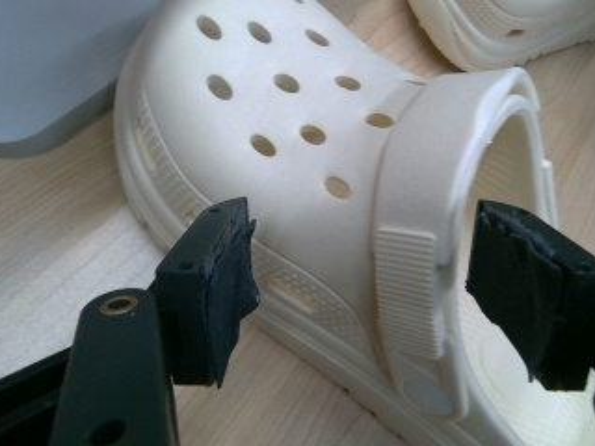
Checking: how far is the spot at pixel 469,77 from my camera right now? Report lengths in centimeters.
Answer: I'd say 11.5 cm.
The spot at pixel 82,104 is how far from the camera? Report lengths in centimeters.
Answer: Close to 17.1 cm.
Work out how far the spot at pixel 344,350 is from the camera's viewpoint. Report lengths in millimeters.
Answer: Estimated at 138 mm.
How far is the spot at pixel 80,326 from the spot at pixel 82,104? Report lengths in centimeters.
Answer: It comes to 13.5 cm.
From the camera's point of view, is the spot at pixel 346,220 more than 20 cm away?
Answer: No.
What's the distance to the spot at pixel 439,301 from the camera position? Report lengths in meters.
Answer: Somewhere near 0.101 m.
